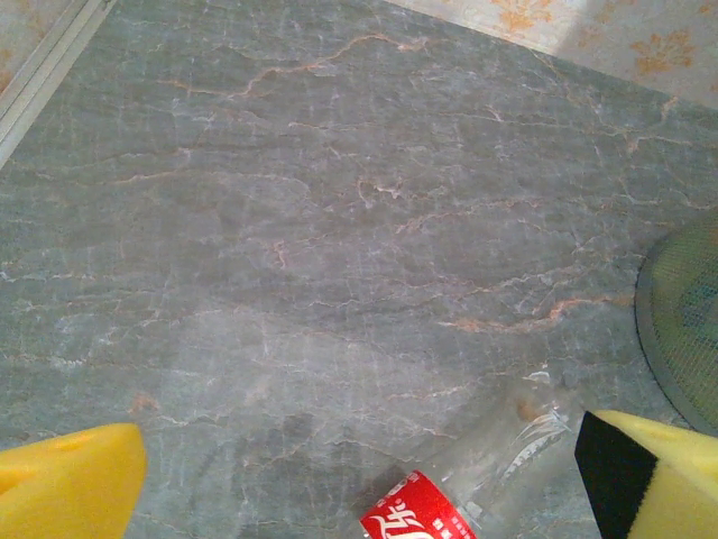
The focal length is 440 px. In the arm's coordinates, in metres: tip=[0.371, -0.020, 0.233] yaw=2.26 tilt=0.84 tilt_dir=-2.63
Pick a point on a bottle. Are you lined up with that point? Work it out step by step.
Bottle: at (469, 491)
Spot straight below the gripper: (304, 439)
Error right in the image ~ 0.112 m
Error up in the image ~ -0.034 m
Image right, in the arm's axes = (cos(yaw), sin(yaw)) = (cos(2.26), sin(2.26)) = (-0.636, 0.772)
Image up, in the arm's axes = (-sin(yaw), cos(yaw)) = (-0.772, -0.636)
Move = error right * image right + error up * image up = 0.112 * (-0.636, 0.772) + (-0.034) * (-0.772, -0.636) = (-0.045, 0.108) m
New position = tip + move = (0.371, -0.020) + (-0.045, 0.108) = (0.326, 0.088) m
Length of the move = sqrt((-0.045)**2 + 0.108**2) = 0.117 m
Lined up (within 0.02 m)? 0.117 >= 0.02, so no
